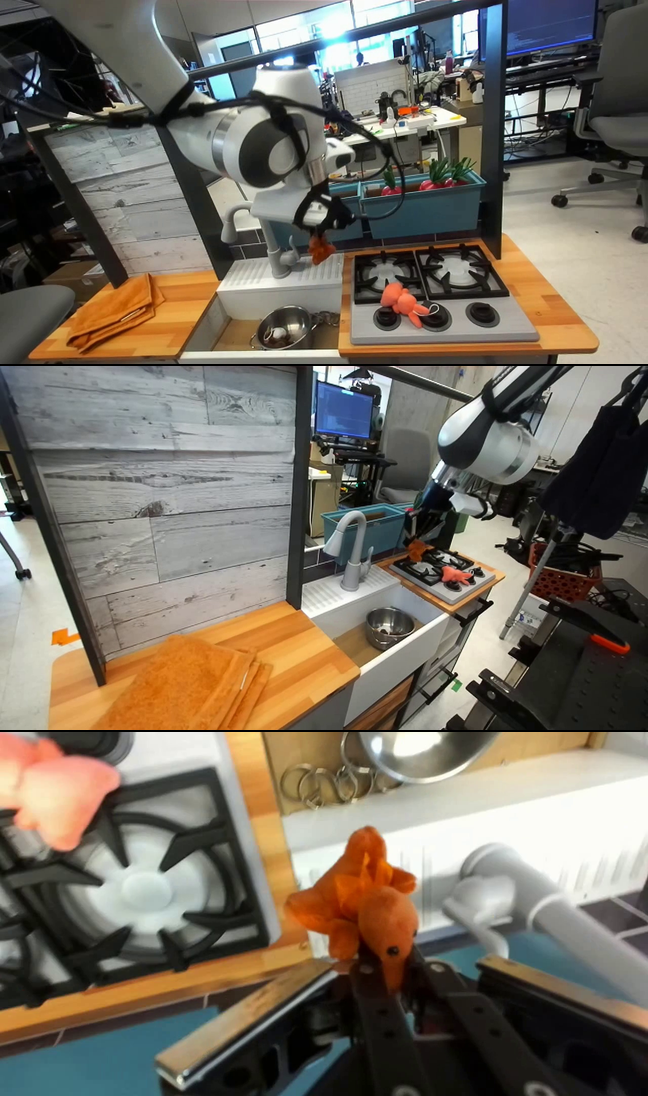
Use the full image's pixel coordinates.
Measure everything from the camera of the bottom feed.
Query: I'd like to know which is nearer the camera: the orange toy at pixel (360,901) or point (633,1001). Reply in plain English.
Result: Between the orange toy at pixel (360,901) and point (633,1001), the one closer to the camera is the orange toy at pixel (360,901).
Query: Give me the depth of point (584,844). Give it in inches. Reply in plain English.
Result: Seen from the camera, point (584,844) lies at a depth of 12.1 in.
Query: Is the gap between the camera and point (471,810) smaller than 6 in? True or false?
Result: false
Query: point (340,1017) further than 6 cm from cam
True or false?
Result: true
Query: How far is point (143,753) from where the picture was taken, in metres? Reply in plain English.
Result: Measured from the camera, point (143,753) is 0.202 m away.
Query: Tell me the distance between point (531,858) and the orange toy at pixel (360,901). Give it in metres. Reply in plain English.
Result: The distance of point (531,858) from the orange toy at pixel (360,901) is about 0.228 m.
